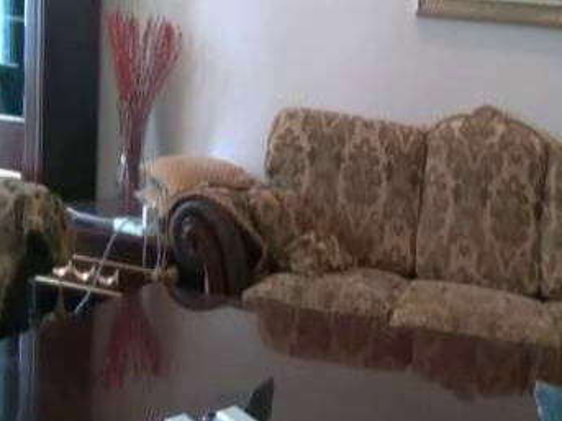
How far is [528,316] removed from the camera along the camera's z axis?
172.0cm

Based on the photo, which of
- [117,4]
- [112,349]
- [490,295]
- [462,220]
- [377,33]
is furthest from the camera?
[117,4]

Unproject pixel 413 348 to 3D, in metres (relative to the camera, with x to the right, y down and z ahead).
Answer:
(0.321, 0.250, 1.257)

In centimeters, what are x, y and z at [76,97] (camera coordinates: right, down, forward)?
(-109.1, -46.1, 312.6)

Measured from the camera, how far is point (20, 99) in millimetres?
2985

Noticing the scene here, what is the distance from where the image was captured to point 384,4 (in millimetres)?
2661

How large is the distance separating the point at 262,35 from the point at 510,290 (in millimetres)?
1613

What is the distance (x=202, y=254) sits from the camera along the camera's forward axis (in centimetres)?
202.4

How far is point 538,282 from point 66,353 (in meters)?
1.795

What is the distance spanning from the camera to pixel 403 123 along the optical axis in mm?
2649

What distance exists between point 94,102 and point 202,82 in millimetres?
661

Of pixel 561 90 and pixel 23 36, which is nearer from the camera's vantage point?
pixel 561 90

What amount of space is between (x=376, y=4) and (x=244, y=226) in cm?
122.0

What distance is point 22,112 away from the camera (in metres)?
3.002

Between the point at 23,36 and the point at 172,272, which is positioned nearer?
the point at 172,272

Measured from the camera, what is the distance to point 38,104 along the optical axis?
290.4 centimetres

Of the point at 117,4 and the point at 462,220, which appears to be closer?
the point at 462,220

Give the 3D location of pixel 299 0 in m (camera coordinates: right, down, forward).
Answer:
(0.103, -0.823, 2.822)

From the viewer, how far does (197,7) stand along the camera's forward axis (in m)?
3.031

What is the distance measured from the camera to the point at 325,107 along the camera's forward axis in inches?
109.93

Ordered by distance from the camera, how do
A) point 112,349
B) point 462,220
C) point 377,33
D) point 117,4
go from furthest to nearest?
point 117,4, point 377,33, point 462,220, point 112,349

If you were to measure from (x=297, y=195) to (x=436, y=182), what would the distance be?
2.036 feet

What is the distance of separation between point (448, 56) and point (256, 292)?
135.8cm
